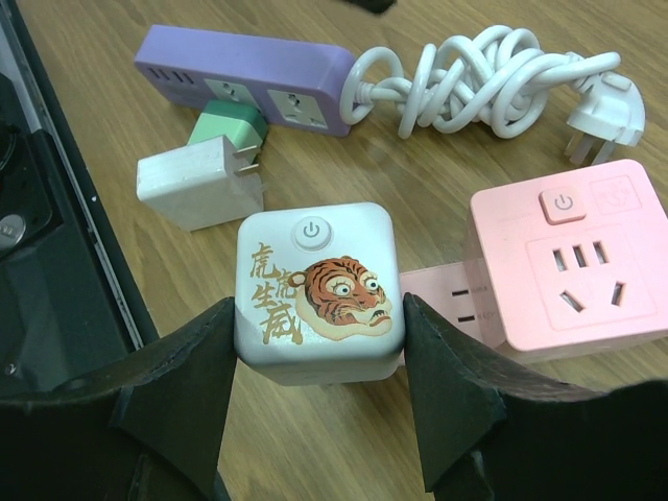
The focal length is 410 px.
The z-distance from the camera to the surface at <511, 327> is 134 millimetres.
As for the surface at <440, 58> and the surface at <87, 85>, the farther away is the surface at <87, 85>.
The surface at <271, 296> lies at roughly 137 millimetres from the camera.
